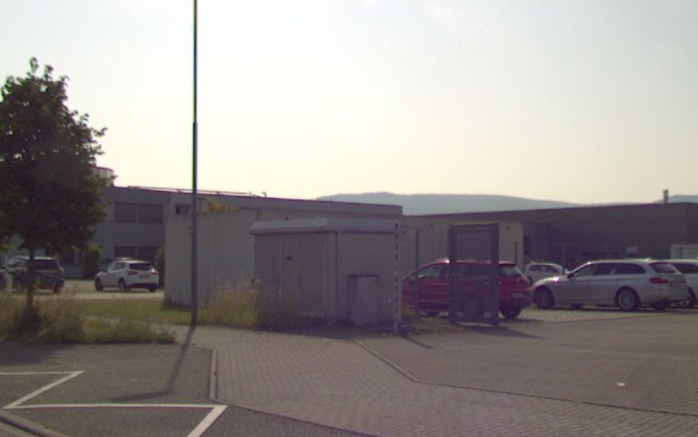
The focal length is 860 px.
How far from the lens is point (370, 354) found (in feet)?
45.1

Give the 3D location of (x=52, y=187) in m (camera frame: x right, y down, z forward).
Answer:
(-6.15, -0.63, 17.99)

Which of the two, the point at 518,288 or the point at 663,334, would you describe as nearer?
the point at 663,334

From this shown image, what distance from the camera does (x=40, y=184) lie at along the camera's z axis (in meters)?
17.6

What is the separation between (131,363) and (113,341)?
101 inches

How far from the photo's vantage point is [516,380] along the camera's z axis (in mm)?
10587

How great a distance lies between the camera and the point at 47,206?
1834 cm

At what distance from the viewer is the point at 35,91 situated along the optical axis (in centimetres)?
1803

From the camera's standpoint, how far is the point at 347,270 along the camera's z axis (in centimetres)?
1855

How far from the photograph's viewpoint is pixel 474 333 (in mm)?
17468

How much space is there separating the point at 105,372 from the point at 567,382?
257 inches

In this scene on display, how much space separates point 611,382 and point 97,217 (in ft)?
39.3

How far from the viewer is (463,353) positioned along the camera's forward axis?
1371 cm

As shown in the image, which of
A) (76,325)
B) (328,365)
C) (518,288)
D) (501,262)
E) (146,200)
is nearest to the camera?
(328,365)

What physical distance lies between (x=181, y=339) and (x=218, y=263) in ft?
31.3

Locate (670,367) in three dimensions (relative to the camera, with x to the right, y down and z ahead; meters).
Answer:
(4.29, 1.93, 11.29)

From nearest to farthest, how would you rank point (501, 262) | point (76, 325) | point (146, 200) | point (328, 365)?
point (328, 365) < point (76, 325) < point (501, 262) < point (146, 200)

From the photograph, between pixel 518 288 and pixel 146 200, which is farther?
pixel 146 200

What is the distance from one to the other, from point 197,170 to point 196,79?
2.06 m

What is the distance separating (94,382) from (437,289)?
9.67 meters

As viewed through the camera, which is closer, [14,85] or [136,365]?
[136,365]

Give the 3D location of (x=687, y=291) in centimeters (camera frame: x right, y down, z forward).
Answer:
(965, 201, 2420)

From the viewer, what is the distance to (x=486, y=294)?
18.0 m
